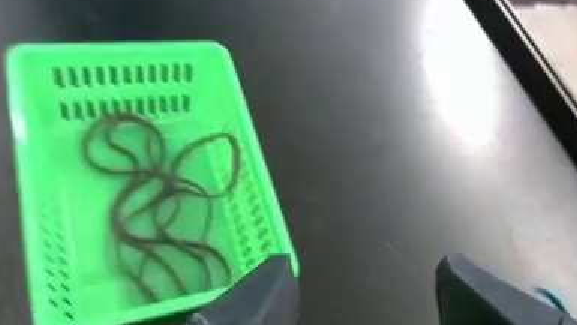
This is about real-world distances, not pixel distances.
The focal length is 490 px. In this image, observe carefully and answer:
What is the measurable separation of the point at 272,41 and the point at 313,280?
19.6cm

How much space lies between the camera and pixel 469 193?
14.64 inches

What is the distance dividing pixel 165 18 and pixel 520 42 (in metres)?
0.333

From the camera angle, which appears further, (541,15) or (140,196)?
(541,15)

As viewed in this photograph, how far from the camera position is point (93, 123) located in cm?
30.8

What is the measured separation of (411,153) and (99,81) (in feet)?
0.735

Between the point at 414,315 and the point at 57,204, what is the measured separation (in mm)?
226

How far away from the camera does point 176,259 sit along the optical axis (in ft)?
0.918

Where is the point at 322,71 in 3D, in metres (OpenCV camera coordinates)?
(0.028, -0.072, 0.394)

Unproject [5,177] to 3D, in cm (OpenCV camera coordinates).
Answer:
(-15.5, 0.9, 28.0)

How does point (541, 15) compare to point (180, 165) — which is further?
point (541, 15)

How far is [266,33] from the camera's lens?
398 millimetres

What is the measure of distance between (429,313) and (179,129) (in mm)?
206

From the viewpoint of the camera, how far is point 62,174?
288 millimetres

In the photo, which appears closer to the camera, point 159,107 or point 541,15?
point 159,107

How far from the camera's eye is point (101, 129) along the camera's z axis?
309 mm

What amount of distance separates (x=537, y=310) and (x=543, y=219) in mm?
351

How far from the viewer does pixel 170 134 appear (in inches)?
12.62

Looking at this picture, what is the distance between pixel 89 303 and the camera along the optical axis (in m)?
0.256

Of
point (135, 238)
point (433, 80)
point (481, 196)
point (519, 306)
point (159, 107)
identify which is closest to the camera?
point (519, 306)

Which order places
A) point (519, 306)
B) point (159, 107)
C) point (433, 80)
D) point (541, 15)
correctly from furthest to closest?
point (541, 15) > point (433, 80) > point (159, 107) > point (519, 306)

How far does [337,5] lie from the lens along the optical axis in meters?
0.442

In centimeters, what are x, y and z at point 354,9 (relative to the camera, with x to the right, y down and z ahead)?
(6.0, -13.7, 44.6)
